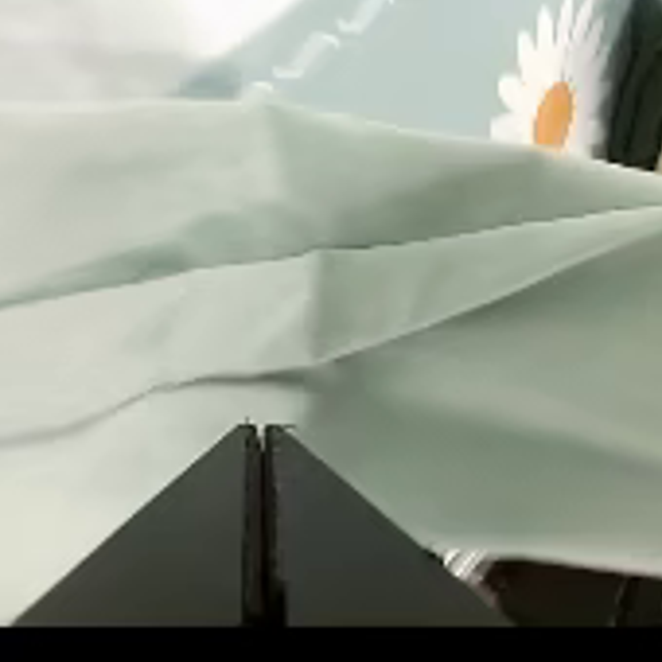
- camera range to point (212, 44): 27.9 cm.
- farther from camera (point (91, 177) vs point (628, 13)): Point (628, 13).
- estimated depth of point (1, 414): 26.8 cm.
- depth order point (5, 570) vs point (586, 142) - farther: Point (586, 142).
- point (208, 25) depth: 27.5 cm.
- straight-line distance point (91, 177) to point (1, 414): 7.4 cm.
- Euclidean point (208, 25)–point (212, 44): 0.6 cm.
